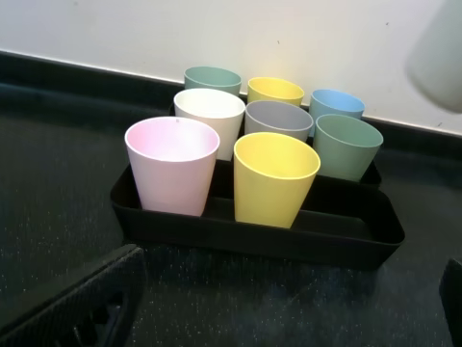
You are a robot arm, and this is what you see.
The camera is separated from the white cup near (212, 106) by thirty-six centimetres.
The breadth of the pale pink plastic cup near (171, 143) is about seven centimetres.
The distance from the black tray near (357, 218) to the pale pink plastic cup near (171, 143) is twenty-two centimetres.
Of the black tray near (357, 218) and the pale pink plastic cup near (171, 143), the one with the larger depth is the black tray.
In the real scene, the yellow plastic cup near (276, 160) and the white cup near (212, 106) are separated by eleven centimetres, point to point.
